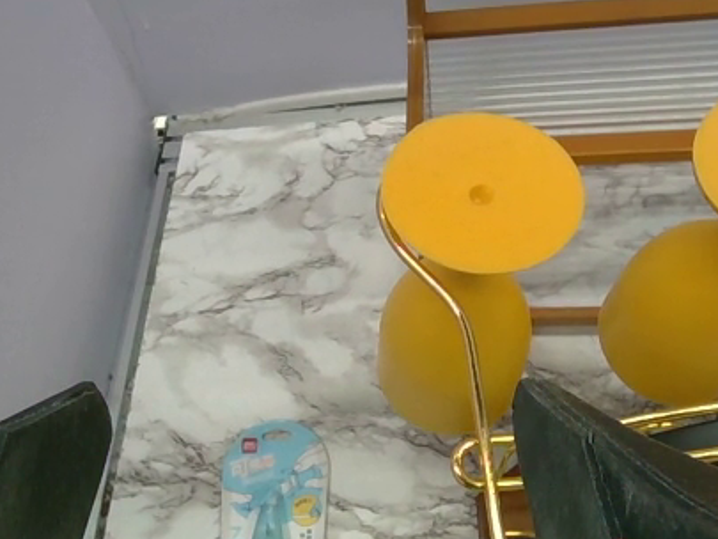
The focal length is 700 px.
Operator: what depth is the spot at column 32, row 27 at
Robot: 535 mm
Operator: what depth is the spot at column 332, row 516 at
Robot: 484 mm
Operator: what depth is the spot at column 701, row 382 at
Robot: 357 mm
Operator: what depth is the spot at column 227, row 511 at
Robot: 493 mm
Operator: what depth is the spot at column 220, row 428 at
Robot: 532 mm
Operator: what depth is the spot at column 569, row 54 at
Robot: 547 mm
